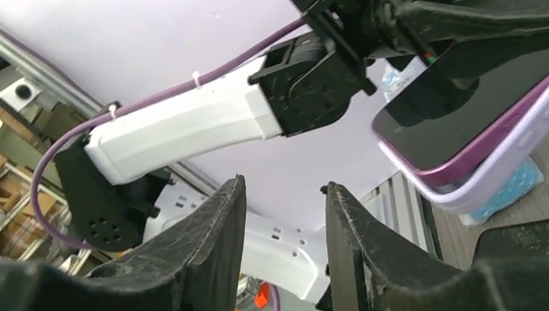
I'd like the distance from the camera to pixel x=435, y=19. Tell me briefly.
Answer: The depth is 194 millimetres.
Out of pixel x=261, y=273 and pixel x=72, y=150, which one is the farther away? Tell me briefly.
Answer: Pixel x=261, y=273 is deeper.
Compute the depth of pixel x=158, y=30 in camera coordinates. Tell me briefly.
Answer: Depth: 694 millimetres.
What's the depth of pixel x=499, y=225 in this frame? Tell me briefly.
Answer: Depth: 515 millimetres.
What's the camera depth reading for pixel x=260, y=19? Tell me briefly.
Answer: Close to 658 millimetres.
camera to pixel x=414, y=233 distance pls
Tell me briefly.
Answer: Estimated at 630 millimetres.
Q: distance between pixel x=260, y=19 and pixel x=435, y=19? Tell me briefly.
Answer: Around 495 millimetres.
